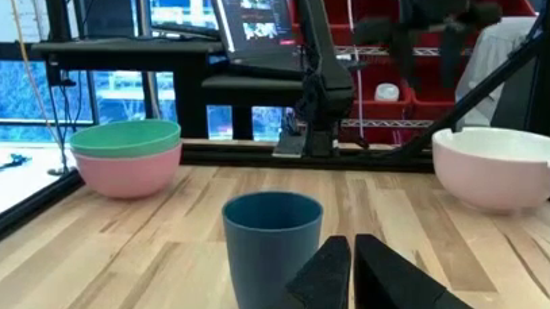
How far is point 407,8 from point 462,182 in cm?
23.5

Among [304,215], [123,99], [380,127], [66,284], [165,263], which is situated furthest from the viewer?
[123,99]

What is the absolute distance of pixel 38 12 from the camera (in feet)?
9.520

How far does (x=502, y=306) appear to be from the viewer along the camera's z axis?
1.233ft

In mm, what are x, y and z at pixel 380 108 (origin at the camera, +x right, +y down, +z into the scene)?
(522, -224, 2145)

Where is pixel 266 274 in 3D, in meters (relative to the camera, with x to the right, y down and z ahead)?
(-0.005, 0.085, 0.305)

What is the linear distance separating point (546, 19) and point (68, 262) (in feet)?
2.431

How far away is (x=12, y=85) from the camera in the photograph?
11.051ft

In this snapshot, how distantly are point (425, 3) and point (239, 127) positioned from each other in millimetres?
679

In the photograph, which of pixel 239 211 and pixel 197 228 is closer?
pixel 239 211

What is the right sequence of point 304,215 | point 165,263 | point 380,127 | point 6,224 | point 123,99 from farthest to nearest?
point 123,99 > point 380,127 > point 6,224 > point 165,263 > point 304,215

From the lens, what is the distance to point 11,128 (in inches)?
138.50

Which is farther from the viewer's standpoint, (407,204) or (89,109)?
(89,109)

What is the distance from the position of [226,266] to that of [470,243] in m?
0.285

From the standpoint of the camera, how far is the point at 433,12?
1.715ft

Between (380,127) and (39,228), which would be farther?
(380,127)

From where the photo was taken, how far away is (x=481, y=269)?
43.8 cm

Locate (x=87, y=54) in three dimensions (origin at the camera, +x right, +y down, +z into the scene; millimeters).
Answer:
(-462, -245, 1133)

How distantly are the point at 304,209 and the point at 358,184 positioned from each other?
357 millimetres

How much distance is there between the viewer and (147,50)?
1106 mm

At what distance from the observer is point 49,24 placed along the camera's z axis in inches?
46.59

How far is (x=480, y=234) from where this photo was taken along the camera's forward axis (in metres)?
0.517

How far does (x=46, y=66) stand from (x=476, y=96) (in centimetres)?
103.8
